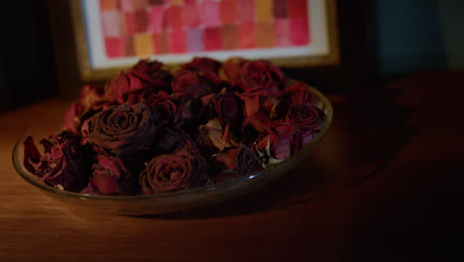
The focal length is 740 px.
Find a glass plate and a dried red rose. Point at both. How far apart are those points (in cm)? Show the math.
Glass plate: at (174, 197), depth ≈ 52.8 cm
Dried red rose: at (122, 129), depth ≈ 53.8 cm
Gap across the image ≈ 6.2 cm
Depth gap = 53.8 - 52.8 = 1.0 cm
Straight-line distance = √(gap across the image² + depth gap²) = √(6.2² + 1.0²) = 6.3 cm
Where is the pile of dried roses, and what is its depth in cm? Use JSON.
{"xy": [175, 129], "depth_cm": 57.4}
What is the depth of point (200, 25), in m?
0.836
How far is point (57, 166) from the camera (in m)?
0.559
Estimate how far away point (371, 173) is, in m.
0.620
